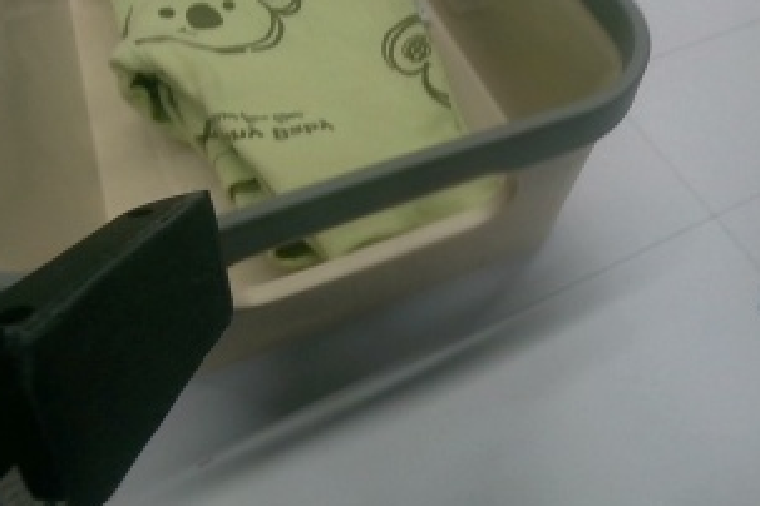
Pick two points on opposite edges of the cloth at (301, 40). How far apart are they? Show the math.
True size ≈ 12.3 cm
Opposite edges: (128, 98), (414, 4)
Size in the image = √((414 − 128)² + (98 − 4)²) = 301 px
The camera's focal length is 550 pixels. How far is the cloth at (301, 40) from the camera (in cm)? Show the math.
Depth = focal length × true size / size in the image = 550 × 12.3 / 301 = 22.5 cm
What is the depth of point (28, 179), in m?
0.170
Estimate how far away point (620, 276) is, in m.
0.217
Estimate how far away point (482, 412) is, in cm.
18.8
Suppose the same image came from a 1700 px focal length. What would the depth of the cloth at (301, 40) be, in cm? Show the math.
Depth = focal length × true size / size in the image = 1700 × 12.3 / 301 = 69.5 cm
